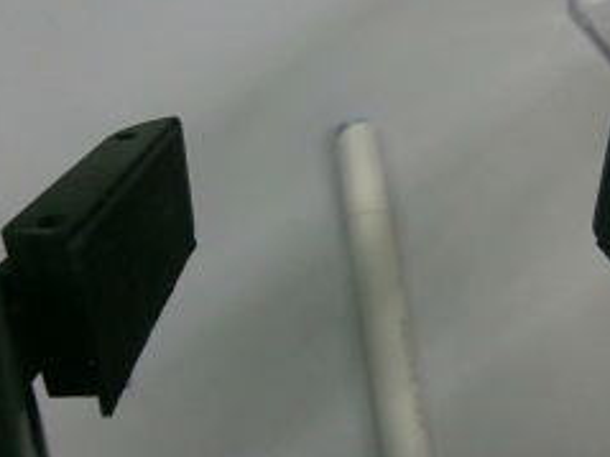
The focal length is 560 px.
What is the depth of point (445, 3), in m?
0.185
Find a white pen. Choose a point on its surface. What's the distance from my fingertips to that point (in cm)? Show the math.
Where the fingertips would meet: at (381, 149), depth ≈ 10.8 cm
White pen: at (379, 289), depth ≈ 15.3 cm
Forward = object depth - fingertip depth = 15.3 - 10.8 = 4.5 cm
Right of the fingertips ≈ 0.1 cm
Down from the fingertips ≈ 3.7 cm
Total distance = √(forward² + right² + down²) = √(4.5² + 0.1² + 3.7²) = 5.8 cm
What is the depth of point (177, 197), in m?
0.098
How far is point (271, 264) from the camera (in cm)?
16.6
